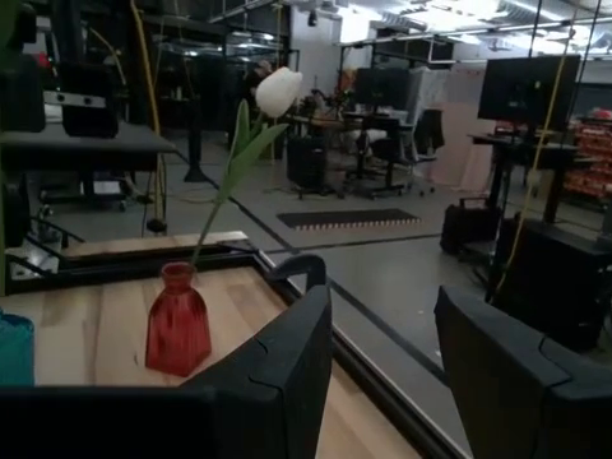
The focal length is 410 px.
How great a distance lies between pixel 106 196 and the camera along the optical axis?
144.34 inches

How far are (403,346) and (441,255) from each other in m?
1.36

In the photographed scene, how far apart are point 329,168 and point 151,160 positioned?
13.788ft

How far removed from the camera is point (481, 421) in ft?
0.25

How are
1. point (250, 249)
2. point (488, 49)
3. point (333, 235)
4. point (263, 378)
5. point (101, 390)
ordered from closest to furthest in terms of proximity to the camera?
point (101, 390) < point (263, 378) < point (250, 249) < point (333, 235) < point (488, 49)

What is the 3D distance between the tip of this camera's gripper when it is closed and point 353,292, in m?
2.43

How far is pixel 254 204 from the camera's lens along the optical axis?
13.343 ft

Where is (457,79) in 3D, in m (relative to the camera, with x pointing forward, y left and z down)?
(5.038, -1.905, -1.889)

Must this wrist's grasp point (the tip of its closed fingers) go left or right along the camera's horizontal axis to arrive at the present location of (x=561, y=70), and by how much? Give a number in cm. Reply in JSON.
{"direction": "right", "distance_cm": 133.1}

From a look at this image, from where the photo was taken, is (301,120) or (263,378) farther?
(301,120)

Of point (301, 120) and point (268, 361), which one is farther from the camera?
point (301, 120)

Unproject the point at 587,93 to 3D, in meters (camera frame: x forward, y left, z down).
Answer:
(4.886, -3.570, -1.732)

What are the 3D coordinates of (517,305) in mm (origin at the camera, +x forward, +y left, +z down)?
(2151, -1155, 416)

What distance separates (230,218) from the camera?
11.841ft

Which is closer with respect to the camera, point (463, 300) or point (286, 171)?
point (463, 300)

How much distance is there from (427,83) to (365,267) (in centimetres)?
320.8

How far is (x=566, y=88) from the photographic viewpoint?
2072mm

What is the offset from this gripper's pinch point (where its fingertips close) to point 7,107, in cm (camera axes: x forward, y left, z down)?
(19.8, 22.6, -10.2)

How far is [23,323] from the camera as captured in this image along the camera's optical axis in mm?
383

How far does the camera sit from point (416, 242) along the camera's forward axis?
340.5 cm

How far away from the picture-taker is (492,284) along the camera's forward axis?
2291 millimetres

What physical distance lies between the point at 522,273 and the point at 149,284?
203.0cm

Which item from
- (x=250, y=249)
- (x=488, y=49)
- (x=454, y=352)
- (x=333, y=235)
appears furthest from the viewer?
(x=488, y=49)

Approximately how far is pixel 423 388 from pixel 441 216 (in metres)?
2.77

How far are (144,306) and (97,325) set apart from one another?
6.3cm

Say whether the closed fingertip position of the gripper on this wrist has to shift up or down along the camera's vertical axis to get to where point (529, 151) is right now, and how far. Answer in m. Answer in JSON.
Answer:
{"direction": "up", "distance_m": 0.527}

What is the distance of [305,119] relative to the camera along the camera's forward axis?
5084 millimetres
